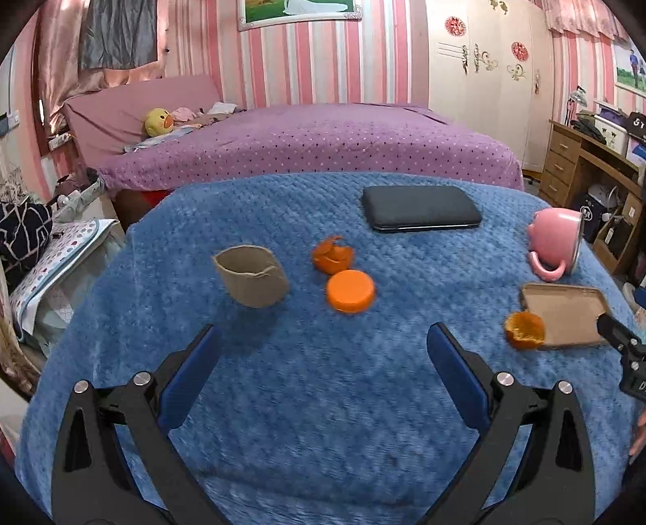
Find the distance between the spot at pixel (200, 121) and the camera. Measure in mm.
1637 mm.

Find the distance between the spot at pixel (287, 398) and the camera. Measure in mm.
145 mm.

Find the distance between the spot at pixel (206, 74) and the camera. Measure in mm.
2027 mm.

